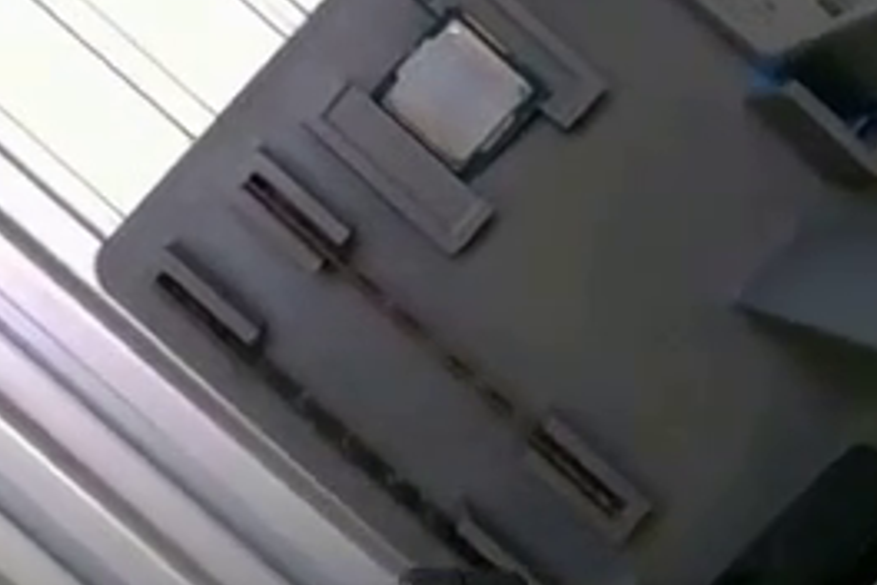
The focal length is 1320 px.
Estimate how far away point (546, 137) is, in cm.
37.0
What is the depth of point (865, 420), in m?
0.37
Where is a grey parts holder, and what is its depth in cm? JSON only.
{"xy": [460, 244], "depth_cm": 36.2}
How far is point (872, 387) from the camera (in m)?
0.37
